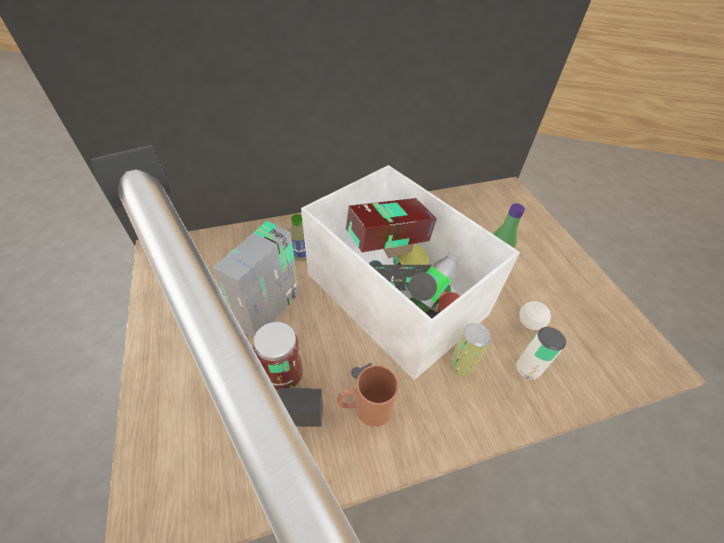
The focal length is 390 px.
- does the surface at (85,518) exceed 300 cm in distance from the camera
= No.
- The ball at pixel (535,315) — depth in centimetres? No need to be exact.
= 86
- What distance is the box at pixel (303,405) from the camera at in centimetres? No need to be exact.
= 69
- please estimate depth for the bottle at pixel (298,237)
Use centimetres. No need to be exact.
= 96
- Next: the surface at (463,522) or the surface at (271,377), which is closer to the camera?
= surface at (271,377)
